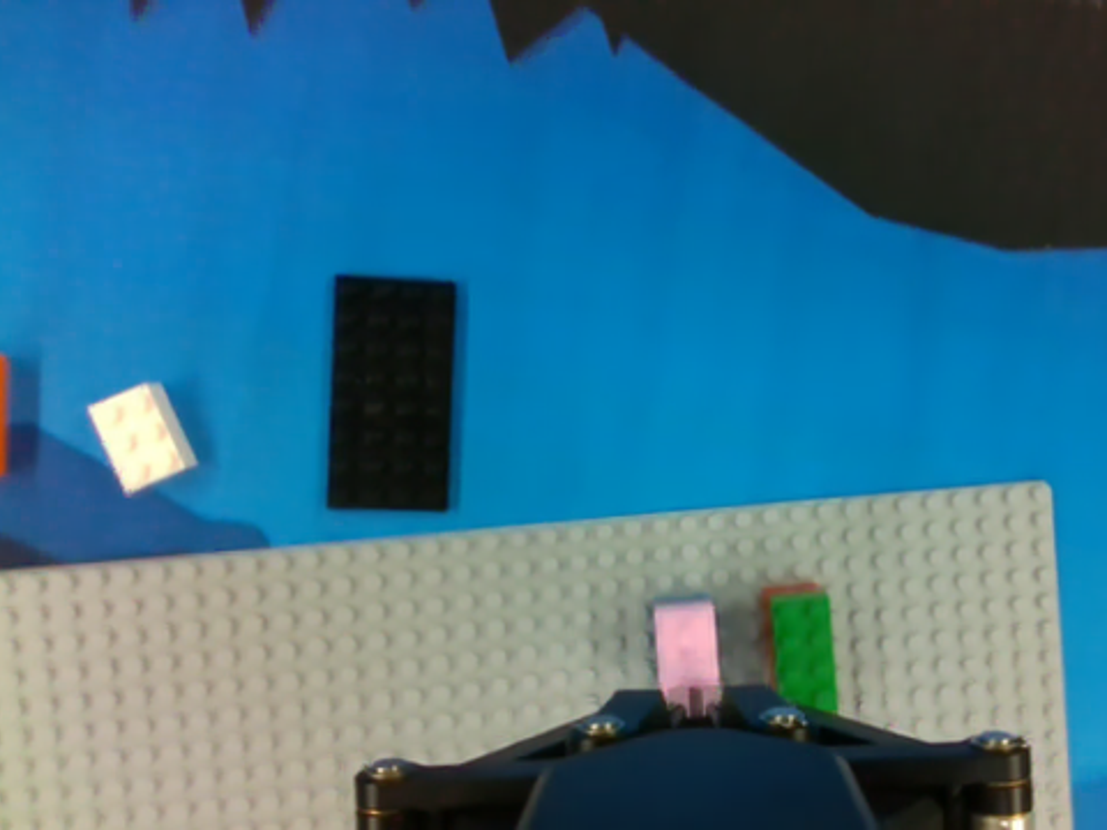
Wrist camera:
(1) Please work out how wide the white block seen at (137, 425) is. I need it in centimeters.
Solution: 2.0 centimeters
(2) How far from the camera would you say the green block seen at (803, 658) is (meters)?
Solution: 0.294 meters
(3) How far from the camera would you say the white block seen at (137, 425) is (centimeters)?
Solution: 28.4 centimeters
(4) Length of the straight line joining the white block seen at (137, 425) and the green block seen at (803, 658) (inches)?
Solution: 7.6 inches
